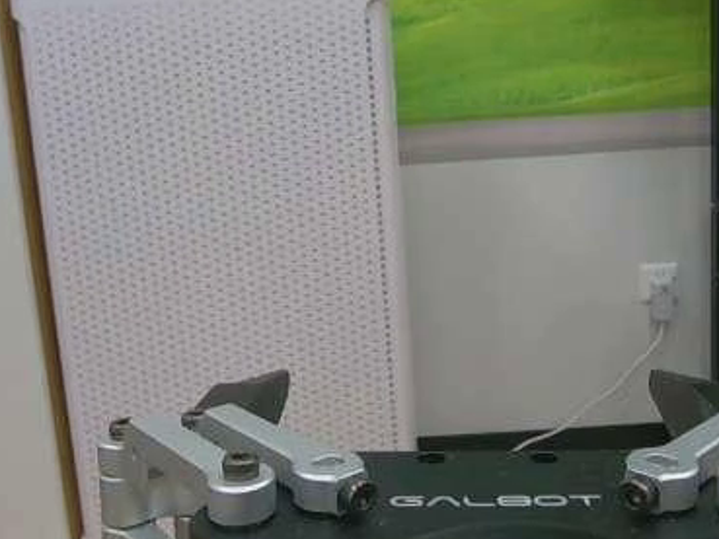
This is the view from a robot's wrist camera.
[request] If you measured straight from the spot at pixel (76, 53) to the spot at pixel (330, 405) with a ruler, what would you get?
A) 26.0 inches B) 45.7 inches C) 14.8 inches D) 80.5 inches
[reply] A
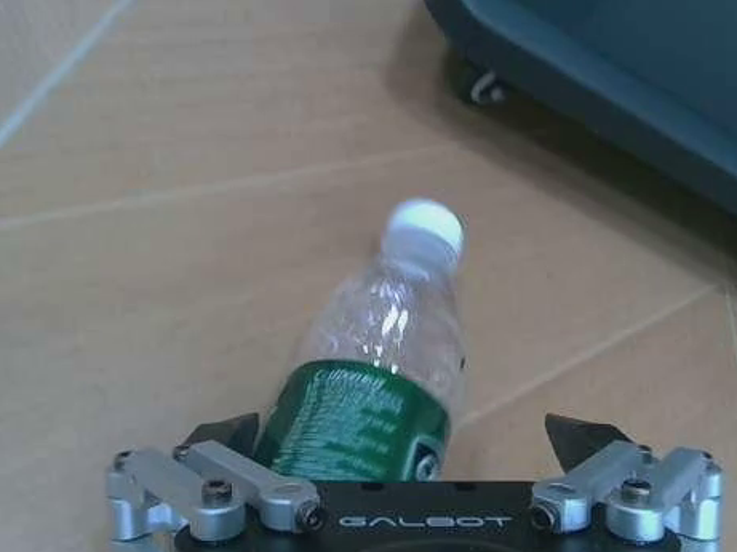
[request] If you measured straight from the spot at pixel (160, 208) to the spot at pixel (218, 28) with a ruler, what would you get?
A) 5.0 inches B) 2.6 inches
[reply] A
